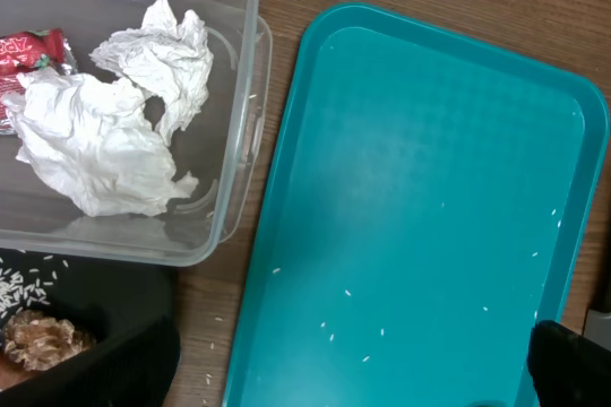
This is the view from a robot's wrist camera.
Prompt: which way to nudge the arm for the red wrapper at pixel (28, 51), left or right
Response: left

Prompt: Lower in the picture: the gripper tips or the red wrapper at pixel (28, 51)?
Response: the gripper tips

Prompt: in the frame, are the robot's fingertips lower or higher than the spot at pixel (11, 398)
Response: higher

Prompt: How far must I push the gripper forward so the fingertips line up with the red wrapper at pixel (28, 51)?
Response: 194 mm

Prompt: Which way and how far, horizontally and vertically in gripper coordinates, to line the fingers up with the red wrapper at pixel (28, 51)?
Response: 219 mm left and 57 mm up

